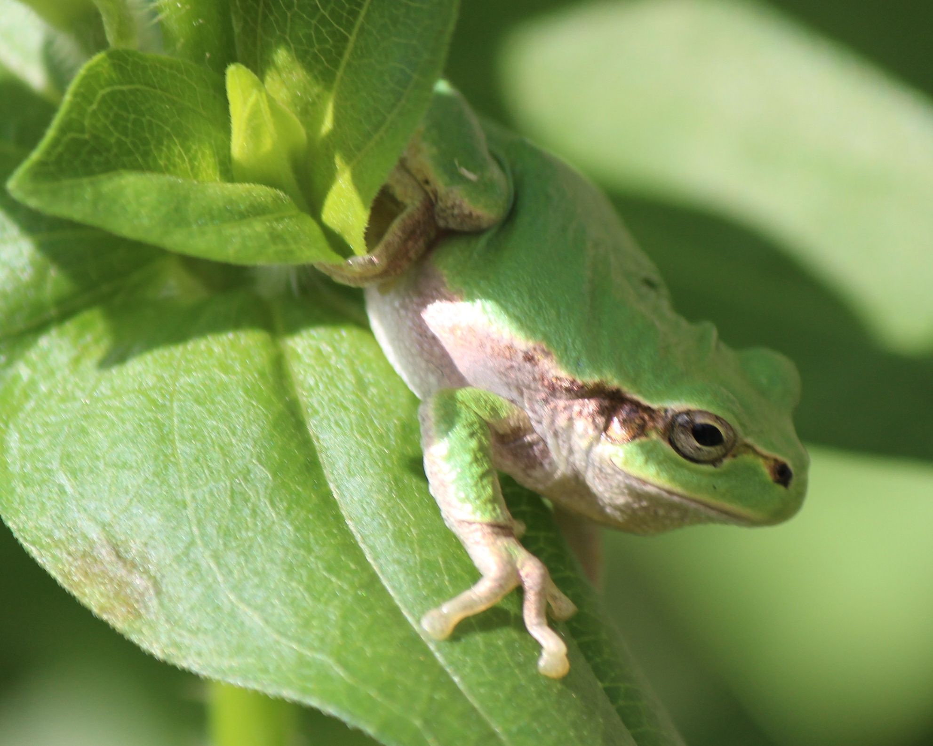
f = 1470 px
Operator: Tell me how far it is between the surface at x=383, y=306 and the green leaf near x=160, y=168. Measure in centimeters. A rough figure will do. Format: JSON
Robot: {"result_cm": 2}
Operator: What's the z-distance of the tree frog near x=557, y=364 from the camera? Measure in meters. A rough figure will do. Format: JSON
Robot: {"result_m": 0.09}
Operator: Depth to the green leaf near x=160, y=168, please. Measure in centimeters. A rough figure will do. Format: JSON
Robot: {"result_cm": 8}
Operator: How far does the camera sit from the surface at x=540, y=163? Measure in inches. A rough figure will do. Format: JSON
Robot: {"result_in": 4}
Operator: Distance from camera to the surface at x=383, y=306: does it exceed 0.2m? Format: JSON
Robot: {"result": false}
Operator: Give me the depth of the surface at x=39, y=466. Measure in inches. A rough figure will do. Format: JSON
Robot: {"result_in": 3}
